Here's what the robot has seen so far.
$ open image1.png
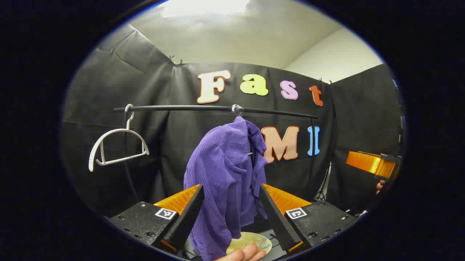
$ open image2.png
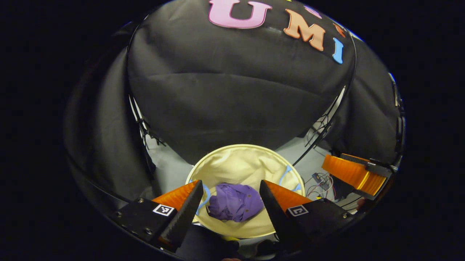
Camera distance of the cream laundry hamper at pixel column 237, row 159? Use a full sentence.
The range from the camera to the cream laundry hamper at pixel column 237, row 159 is 40.1 cm.

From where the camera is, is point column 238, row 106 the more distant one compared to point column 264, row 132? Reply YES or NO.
NO

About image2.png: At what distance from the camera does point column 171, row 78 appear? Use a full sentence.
From the lens, point column 171, row 78 is about 37.1 cm away.

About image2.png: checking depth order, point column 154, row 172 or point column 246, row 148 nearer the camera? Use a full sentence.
Of the two, point column 154, row 172 and point column 246, row 148, the one nearest the camera is point column 246, row 148.

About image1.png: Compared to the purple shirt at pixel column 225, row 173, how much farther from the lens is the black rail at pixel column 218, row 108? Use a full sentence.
The additional distance from the camera to the black rail at pixel column 218, row 108, beyond the purple shirt at pixel column 225, row 173, is 11.2 cm.

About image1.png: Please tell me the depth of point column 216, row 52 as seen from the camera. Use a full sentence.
The z-distance from the camera to point column 216, row 52 is 154.1 cm.

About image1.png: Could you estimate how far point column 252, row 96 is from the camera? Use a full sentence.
The z-distance from the camera to point column 252, row 96 is 79.3 cm.

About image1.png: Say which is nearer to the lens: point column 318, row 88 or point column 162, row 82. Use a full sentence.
Between point column 318, row 88 and point column 162, row 82, the one more in the foreground is point column 162, row 82.

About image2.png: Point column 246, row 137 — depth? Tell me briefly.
The depth at point column 246, row 137 is 72.3 cm.

